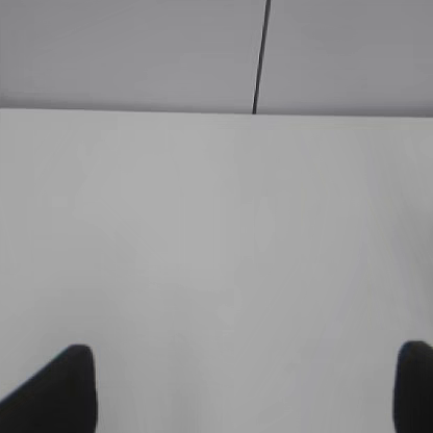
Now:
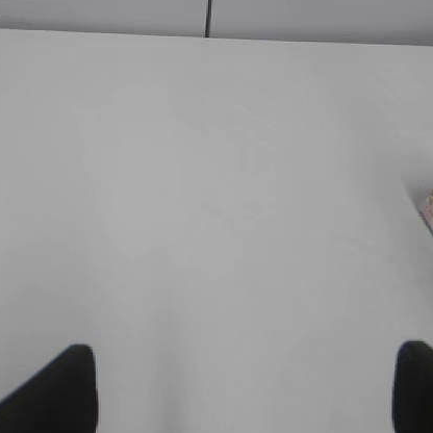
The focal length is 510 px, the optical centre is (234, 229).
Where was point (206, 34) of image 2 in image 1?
[254, 110]
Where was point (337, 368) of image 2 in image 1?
[371, 409]
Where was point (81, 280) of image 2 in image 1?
[150, 324]
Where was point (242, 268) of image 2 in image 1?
[286, 317]
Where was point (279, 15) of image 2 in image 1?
[319, 92]
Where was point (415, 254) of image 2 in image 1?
out of view
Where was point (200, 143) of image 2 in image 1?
[249, 206]
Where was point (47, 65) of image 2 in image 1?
[120, 139]
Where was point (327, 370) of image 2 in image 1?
[362, 410]
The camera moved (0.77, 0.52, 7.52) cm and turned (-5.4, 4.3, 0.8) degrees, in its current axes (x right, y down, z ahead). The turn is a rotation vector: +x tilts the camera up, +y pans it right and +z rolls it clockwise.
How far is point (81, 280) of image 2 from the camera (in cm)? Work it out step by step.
In image 1: (150, 324)
Lens distortion: small
With the camera's turn undone = (150, 324) rotated by (5.4, -4.3, -0.8) degrees = (112, 277)
Shift in x = 112 - 81 = 31 px
Pixels from centre = 112 - 234 = -122 px
Depth = (focal length * move right - pixels from centre * move ahead) / shift = (510 * 0.77 - (-122) * 7.52) / 31 = (392.7 - (-917.44)) / 31 = 1310.14 / 31 = 42.3 cm
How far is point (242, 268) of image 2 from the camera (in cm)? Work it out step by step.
In image 1: (286, 317)
Lens distortion: small
With the camera's turn undone = (286, 317) rotated by (5.4, -4.3, -0.8) degrees = (248, 267)
Shift in x = 248 - 242 = 6 px, too small to triangulate
Depth by eye: about 44.8 cm
